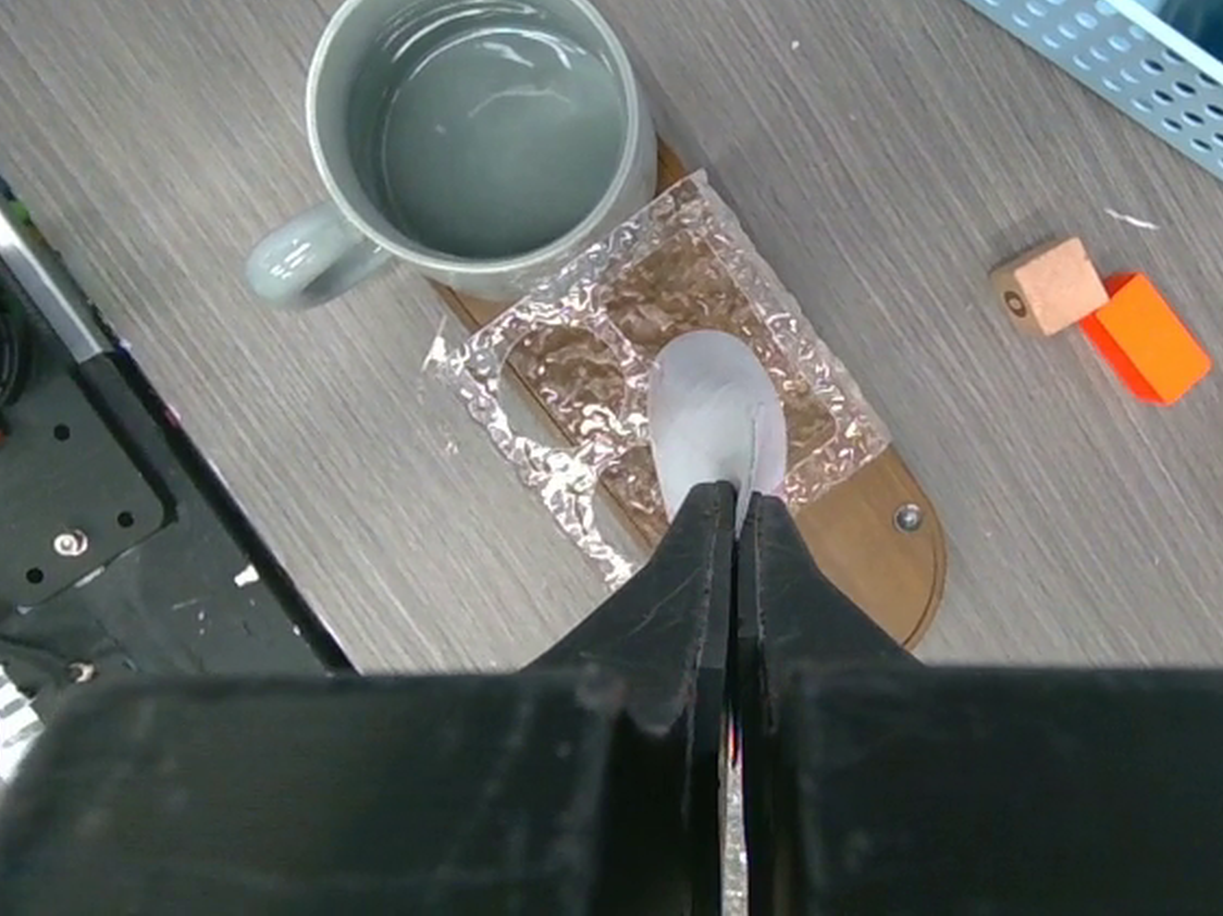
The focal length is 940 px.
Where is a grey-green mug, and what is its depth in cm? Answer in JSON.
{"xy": [475, 101], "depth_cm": 33.4}
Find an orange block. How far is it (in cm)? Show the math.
Position in the image: (1154, 355)
Edge pixels: (1109, 297), (1185, 393)
Span in pixels = sqrt((1185 - 1109)^2 + (393 - 297)^2) = 122 px
True span ≈ 5.1 cm
Depth = focal length * true span / span in pixels = 940 * 5.1 / 122 = 39.3 cm
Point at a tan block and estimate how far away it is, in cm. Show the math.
Position in the image: (1045, 286)
Edge pixels: (1030, 251), (1067, 325)
Span in pixels = sqrt((1067 - 1030)^2 + (325 - 251)^2) = 83 px
True span ≈ 3.3 cm
Depth = focal length * true span / span in pixels = 940 * 3.3 / 83 = 37.4 cm
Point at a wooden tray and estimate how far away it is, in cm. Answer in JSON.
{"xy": [886, 562], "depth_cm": 37.4}
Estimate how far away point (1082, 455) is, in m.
0.406
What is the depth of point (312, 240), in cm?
26.6
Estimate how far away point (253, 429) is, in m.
0.370
